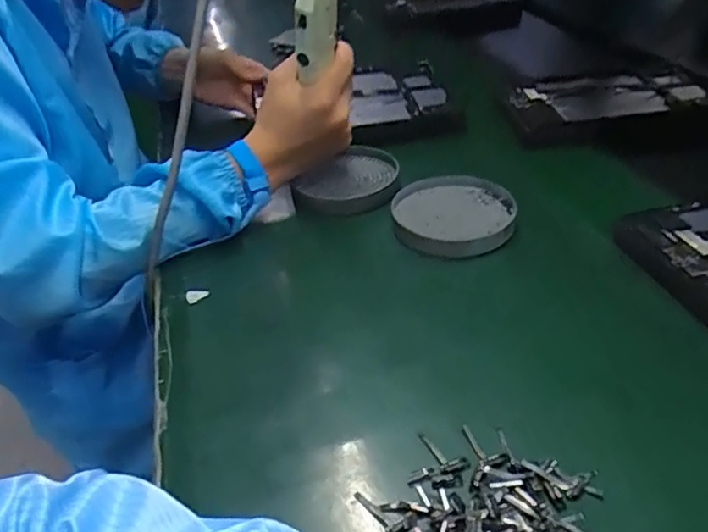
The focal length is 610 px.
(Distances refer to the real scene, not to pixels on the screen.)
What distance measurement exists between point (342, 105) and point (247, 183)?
11.5 centimetres

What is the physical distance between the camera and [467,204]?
598mm

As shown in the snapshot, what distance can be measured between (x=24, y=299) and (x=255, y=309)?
0.200 meters

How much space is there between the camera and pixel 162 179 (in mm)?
556

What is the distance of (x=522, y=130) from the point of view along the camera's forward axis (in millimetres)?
738

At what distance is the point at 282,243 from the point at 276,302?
0.195ft

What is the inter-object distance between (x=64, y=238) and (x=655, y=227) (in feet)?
1.621

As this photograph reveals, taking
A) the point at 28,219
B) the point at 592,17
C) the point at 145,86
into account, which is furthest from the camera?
the point at 592,17

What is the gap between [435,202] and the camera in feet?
1.969

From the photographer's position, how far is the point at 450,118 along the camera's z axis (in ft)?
2.443

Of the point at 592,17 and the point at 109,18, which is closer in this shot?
the point at 109,18

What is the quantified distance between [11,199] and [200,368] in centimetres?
23.3

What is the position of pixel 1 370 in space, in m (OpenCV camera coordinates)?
(-0.390, 0.116, 0.677)

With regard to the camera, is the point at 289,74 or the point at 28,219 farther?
the point at 289,74

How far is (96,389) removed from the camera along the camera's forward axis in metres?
0.696

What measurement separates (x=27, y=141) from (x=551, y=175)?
1.796 feet

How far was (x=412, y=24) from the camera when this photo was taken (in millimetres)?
1157

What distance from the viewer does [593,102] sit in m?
0.779

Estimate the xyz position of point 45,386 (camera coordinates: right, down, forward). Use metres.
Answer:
(-0.342, 0.134, 0.679)

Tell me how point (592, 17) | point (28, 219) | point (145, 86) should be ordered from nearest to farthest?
1. point (28, 219)
2. point (145, 86)
3. point (592, 17)

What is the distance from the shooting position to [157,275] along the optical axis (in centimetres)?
55.6

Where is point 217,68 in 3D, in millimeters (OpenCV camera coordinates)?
(-187, -270, 836)

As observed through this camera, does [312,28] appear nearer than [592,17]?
Yes
